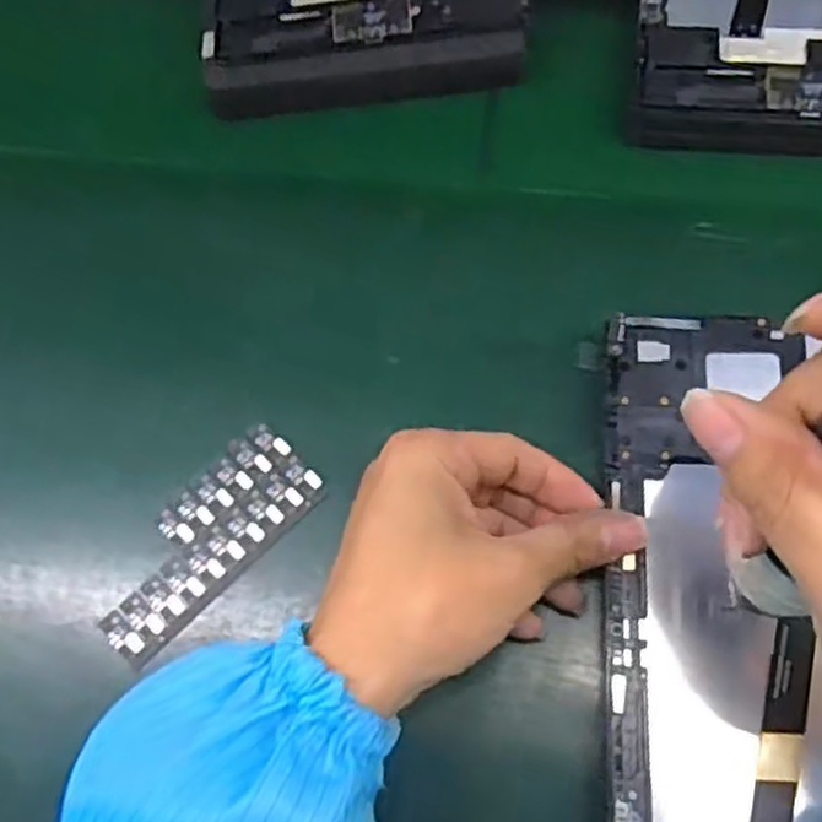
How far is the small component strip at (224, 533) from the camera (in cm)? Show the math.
Endpoints: (104, 636), (297, 452)
Real size ≈ 10.6 cm
Apparent size = √((297 - 104)² + (636 - 452)²) = 267 px
Focal length ≈ 880 px
Distance from the camera = focal length · real size / apparent size = 880 · 10.6 / 267 = 34.9 cm
